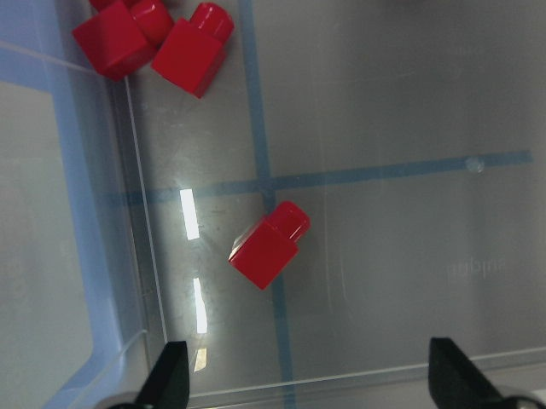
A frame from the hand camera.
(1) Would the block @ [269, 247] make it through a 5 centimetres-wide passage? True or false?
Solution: true
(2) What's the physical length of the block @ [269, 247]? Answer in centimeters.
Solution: 5.9 centimetres
